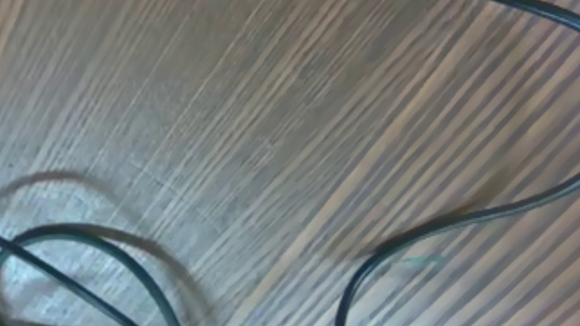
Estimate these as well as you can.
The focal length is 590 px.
[request] Say the depth of point [292, 132]. Report lengths in cm.
[reply] 19.2 cm.
[request] Looking at this photo, what's the depth of point [152, 105] in cm?
[reply] 19.1 cm.
[request] How far back from the lens is point [31, 83] in cm?
[reply] 19.0 cm.
